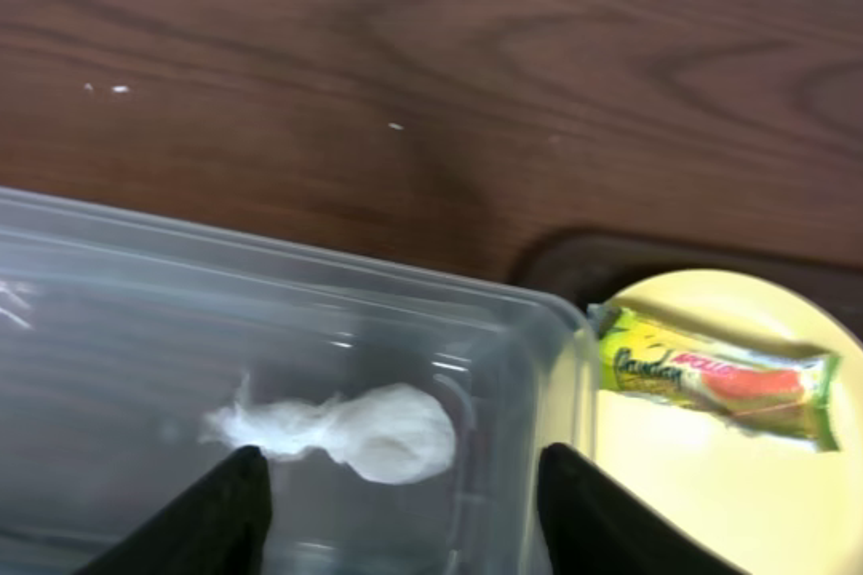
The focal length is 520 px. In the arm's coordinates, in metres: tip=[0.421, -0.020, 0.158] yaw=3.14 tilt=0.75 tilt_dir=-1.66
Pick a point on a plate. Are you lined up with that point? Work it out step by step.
Plate: at (795, 510)
Going straight down, the gripper lands at: (367, 456)
Gap right in the image: about 0.213 m
Gap up in the image: about -0.025 m
Image right, in the arm's axes = (cos(yaw), sin(yaw)) = (cos(3.14), sin(3.14)) = (-1.000, 0.002)
Image up, in the arm's axes = (-sin(yaw), cos(yaw)) = (-0.002, -1.000)
Move = gap right * image right + gap up * image up = 0.213 * (-1.000, 0.002) + (-0.025) * (-0.002, -1.000) = (-0.213, 0.025) m
Target = tip + move = (0.421, -0.020) + (-0.213, 0.025) = (0.208, 0.005) m
Length of the move = sqrt((-0.213)^2 + 0.025^2) = 0.214 m
Lined up (within 0.02 m)? 0.214 >= 0.02, so no
